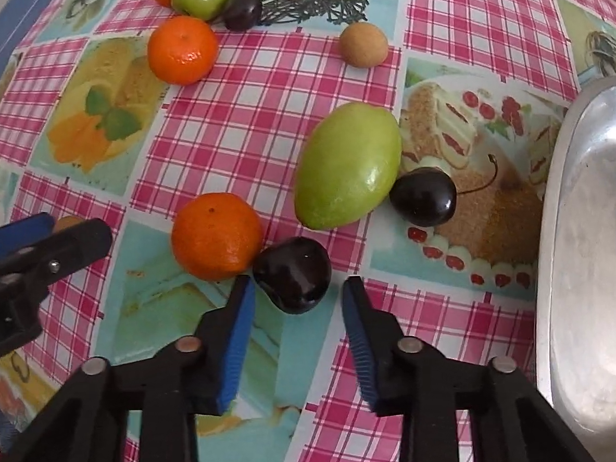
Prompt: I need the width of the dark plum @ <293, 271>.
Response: 28 millimetres

